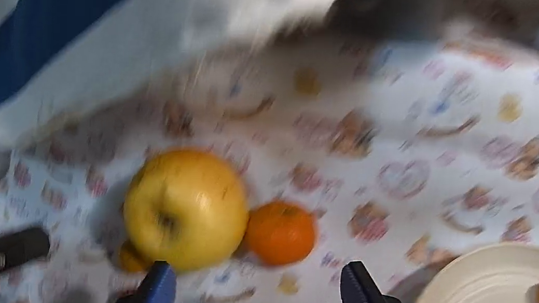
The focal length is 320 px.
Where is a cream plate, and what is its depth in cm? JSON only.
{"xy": [481, 298], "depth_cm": 16.7}
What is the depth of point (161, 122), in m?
0.245
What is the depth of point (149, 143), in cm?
26.3
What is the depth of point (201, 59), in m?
0.081
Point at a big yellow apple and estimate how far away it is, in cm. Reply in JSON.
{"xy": [184, 209], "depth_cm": 18.6}
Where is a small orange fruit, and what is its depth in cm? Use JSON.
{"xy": [129, 258], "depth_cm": 22.3}
